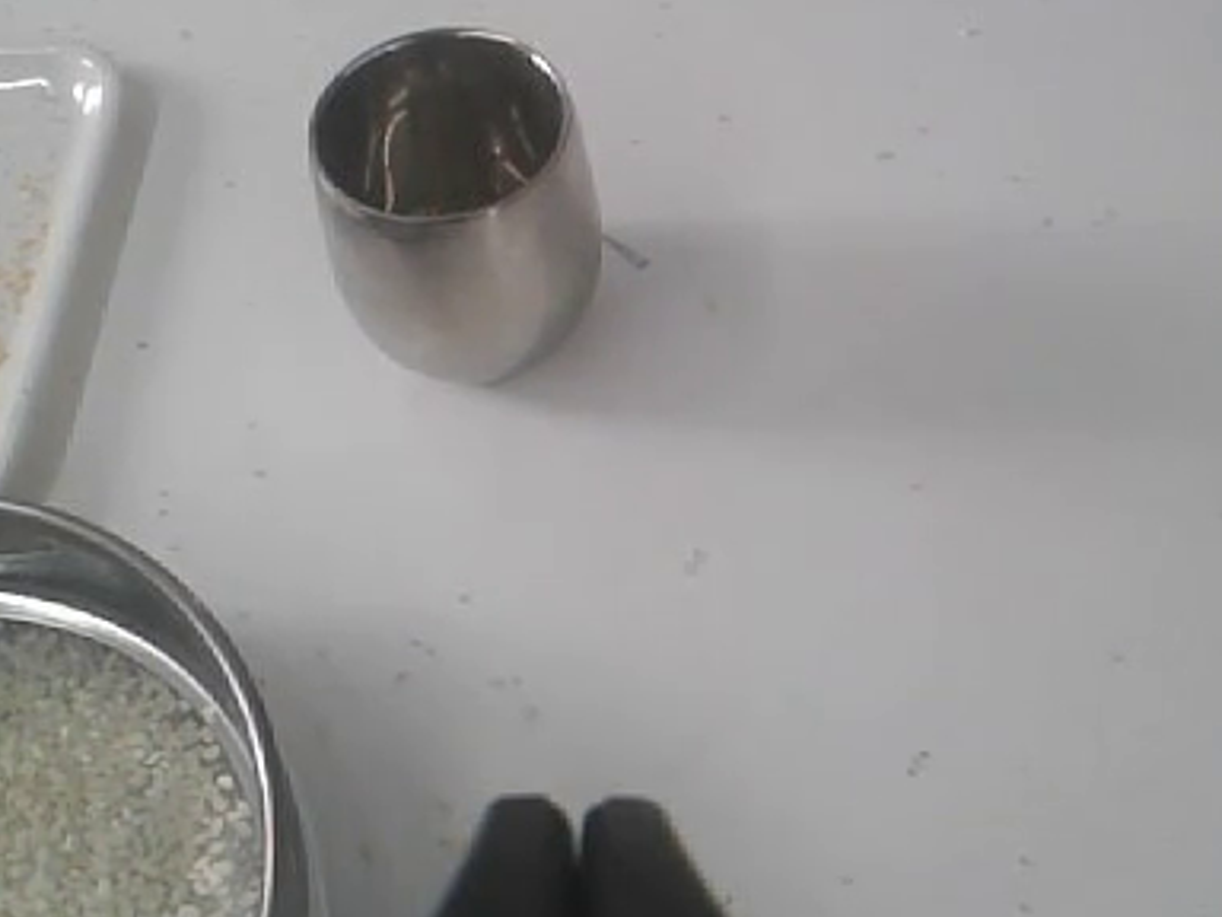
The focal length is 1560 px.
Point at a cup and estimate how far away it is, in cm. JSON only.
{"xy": [447, 157], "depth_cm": 44.0}
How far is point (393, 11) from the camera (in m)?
0.539
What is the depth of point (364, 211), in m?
0.386
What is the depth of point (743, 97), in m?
0.504
